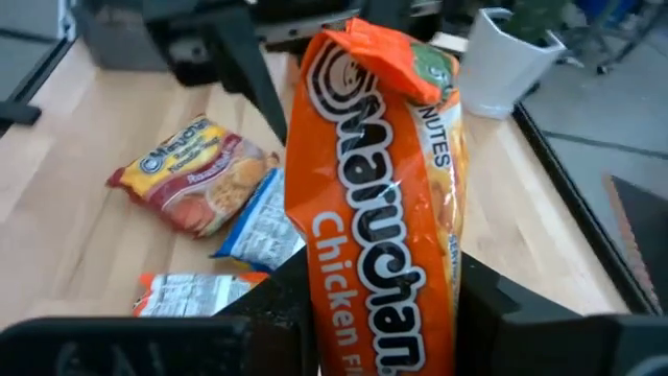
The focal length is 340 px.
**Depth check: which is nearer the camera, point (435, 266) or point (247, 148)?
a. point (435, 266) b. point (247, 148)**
a

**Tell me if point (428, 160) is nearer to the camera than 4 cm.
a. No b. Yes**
a

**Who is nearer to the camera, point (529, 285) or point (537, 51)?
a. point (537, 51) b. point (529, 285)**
b

